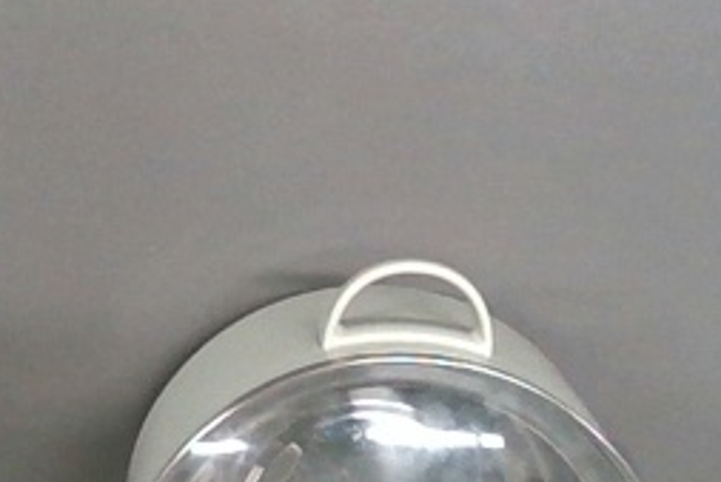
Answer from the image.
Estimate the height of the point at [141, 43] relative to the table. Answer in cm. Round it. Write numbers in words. zero centimetres
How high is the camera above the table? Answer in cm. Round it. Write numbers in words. fifty-seven centimetres
